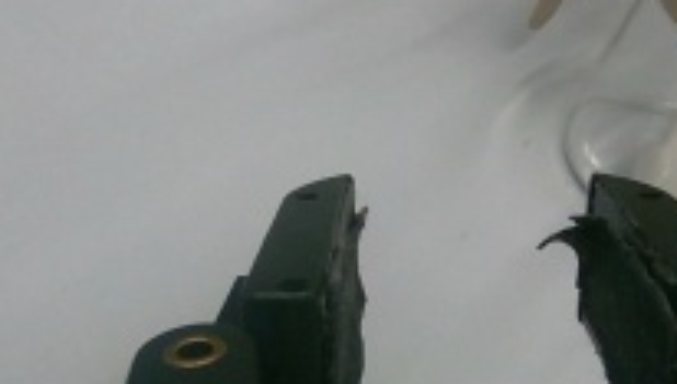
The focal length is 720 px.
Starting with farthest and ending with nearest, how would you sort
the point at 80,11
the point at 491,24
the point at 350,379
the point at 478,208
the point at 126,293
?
1. the point at 491,24
2. the point at 80,11
3. the point at 478,208
4. the point at 126,293
5. the point at 350,379

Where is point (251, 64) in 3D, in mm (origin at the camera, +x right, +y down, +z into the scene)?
(-31, -47, 277)

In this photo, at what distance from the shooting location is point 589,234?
0.100 metres

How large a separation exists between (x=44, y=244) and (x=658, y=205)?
18.1 centimetres

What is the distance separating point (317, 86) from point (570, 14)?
5.31 inches

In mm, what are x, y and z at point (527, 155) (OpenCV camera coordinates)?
(73, -14, 269)

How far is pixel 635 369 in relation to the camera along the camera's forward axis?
0.273 feet

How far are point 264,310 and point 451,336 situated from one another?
0.493 feet

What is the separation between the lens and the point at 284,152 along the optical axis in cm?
25.3

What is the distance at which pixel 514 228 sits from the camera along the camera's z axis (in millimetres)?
248

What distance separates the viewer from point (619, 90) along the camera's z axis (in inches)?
11.84

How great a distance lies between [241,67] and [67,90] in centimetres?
6.0

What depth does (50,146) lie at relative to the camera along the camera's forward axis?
0.241 metres

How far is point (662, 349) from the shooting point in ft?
0.251

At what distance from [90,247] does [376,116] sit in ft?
0.361

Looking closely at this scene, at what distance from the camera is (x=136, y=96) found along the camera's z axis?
25.9 centimetres

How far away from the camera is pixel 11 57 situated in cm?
26.2

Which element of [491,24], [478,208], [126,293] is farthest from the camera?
[491,24]

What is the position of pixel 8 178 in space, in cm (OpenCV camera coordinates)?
(-10.0, -0.3, 23.1)

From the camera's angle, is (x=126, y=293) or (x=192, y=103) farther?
(x=192, y=103)

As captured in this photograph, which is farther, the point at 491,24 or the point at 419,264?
the point at 491,24

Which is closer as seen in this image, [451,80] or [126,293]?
[126,293]
